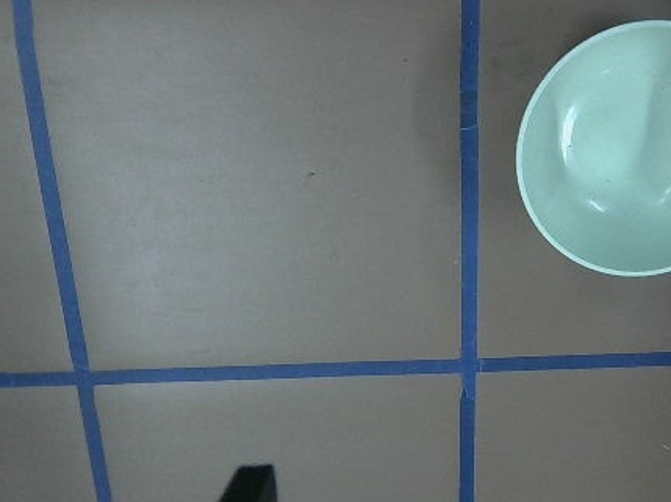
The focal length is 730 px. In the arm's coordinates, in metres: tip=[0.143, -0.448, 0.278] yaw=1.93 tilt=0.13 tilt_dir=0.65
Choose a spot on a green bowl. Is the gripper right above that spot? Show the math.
Green bowl: at (646, 141)
Spot straight below the gripper: (442, 203)
Gap right in the image ≈ 0.121 m
Gap up in the image ≈ 0.035 m
Image right, in the arm's axes = (cos(yaw), sin(yaw)) = (cos(1.93), sin(1.93)) = (-0.352, 0.936)
Image up, in the arm's axes = (-sin(yaw), cos(yaw)) = (-0.936, -0.352)
Move = gap right × image right + gap up × image up = 0.121 × (-0.352, 0.936) + 0.035 × (-0.936, -0.352) = (-0.075, 0.101) m
New position = tip + move = (0.143, -0.448) + (-0.075, 0.101) = (0.068, -0.347) m
Length of the move = √((-0.075)² + 0.101²) = 0.126 m
Lined up (within 0.02 m)? 0.126 ≥ 0.02, so no
